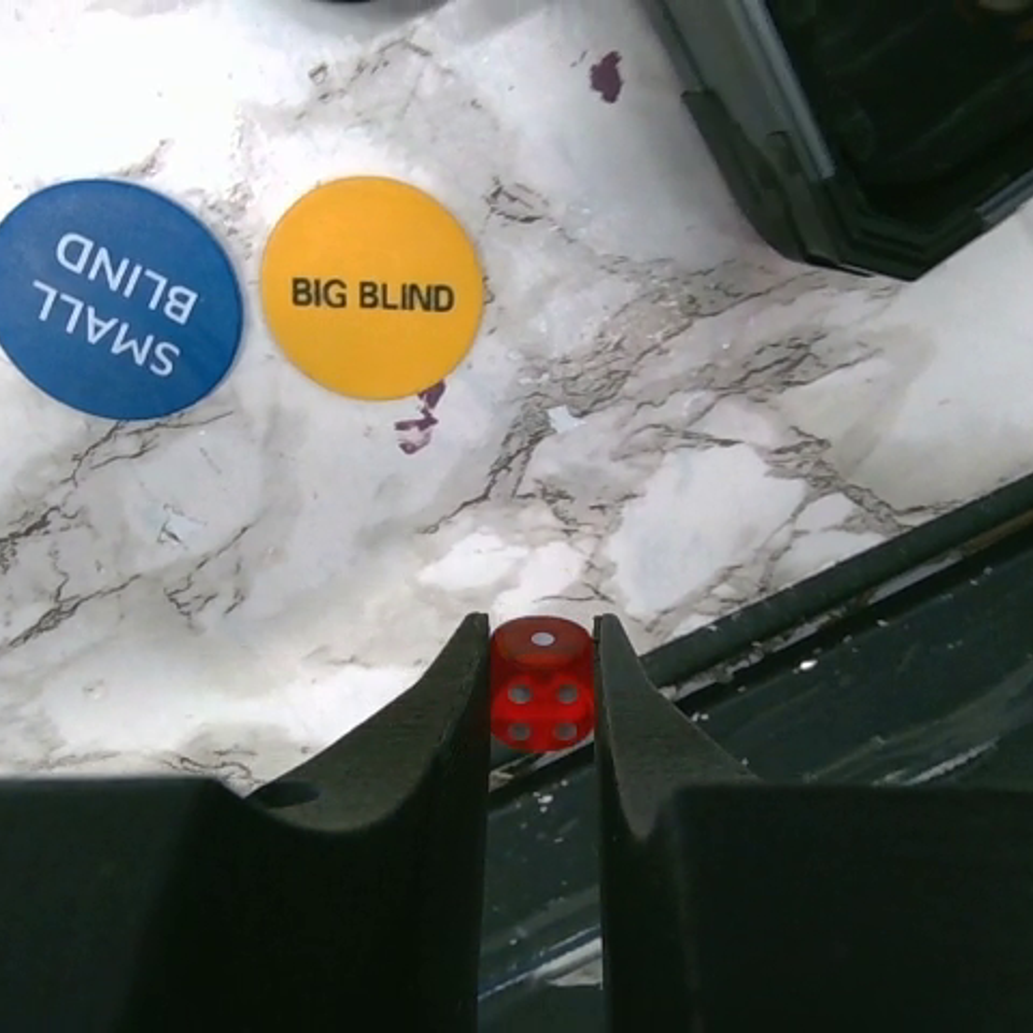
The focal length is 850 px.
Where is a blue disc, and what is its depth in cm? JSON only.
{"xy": [110, 289], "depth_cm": 17.2}
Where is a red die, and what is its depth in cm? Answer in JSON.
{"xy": [541, 655], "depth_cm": 13.6}
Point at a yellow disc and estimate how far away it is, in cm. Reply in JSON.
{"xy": [373, 291], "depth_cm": 18.4}
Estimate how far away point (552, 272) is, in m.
0.195
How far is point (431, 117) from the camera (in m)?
0.177
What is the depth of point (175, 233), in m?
0.172
